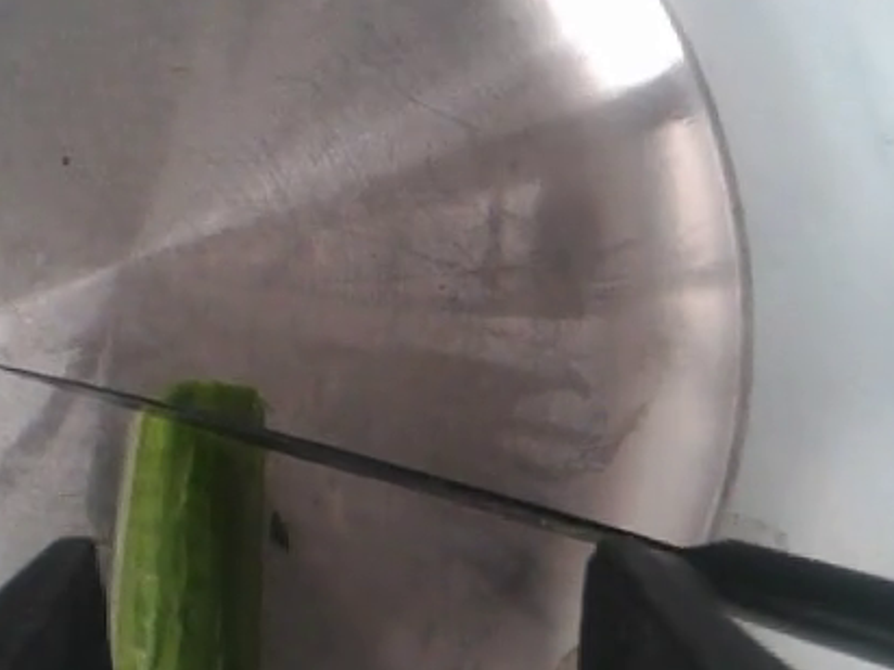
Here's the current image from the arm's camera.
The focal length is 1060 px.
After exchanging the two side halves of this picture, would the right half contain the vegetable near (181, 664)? yes
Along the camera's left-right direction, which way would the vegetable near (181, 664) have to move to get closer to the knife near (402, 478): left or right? right
